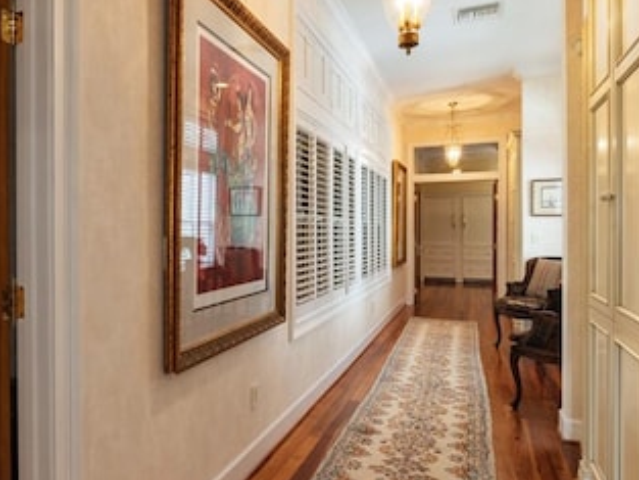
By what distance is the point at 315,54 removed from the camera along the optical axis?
3991 millimetres

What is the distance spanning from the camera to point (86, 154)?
1.51 meters

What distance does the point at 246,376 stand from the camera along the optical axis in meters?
2.71

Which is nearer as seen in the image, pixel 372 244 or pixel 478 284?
pixel 372 244

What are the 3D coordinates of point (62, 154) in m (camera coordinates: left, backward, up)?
(0.72, -1.39, 0.24)

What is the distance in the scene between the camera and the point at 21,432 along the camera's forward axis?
1.39 m

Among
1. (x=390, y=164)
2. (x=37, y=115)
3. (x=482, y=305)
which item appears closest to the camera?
(x=37, y=115)

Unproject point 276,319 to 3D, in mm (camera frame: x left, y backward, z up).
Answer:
(257, -2969, -436)

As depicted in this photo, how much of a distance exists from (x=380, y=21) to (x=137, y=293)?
3798mm

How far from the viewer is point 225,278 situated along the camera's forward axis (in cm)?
240

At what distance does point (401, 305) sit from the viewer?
29.0 feet

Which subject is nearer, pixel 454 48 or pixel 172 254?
pixel 172 254

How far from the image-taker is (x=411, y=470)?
299cm

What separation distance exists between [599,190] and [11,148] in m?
2.43

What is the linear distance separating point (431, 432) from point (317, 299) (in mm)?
1127

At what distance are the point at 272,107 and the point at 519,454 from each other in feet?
7.89

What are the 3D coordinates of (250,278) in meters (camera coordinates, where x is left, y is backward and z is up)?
(0.36, -2.67, -0.19)

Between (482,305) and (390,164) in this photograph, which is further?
(482,305)

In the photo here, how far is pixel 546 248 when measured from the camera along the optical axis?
641cm

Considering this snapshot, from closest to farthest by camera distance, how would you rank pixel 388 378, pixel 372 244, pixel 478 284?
1. pixel 388 378
2. pixel 372 244
3. pixel 478 284

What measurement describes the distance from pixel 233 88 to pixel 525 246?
15.8 ft

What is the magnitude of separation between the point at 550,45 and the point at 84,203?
528 cm

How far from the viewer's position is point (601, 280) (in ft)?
8.67
